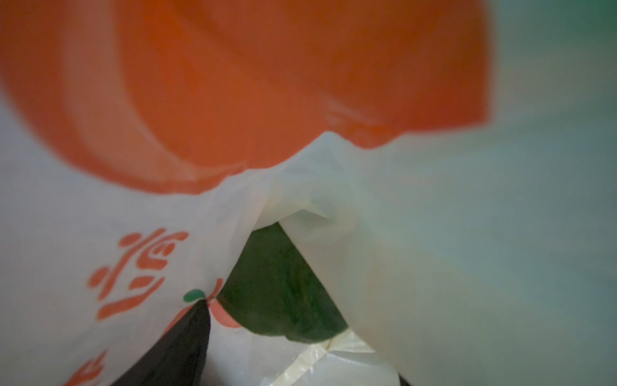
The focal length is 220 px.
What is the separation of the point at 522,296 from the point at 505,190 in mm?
55

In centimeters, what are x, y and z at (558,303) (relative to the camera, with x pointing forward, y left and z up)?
(11.4, -13.5, -5.7)

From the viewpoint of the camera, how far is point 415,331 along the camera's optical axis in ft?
0.238

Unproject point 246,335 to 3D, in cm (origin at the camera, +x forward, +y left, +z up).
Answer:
(14.4, 3.6, -9.2)

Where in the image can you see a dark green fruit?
[280,293]

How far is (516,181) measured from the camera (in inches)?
5.03

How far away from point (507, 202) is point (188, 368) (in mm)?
178

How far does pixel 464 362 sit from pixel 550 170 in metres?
0.112

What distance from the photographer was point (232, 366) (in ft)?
0.472

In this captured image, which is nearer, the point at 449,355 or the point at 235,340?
the point at 449,355

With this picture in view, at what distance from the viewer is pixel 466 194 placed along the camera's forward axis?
0.134m

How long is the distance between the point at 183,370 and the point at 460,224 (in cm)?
15.4

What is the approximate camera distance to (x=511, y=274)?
0.396ft

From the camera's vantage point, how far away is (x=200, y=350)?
0.085 metres

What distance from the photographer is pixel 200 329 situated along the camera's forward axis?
0.085m

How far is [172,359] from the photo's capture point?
6.7cm

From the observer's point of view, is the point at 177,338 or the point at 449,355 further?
the point at 449,355
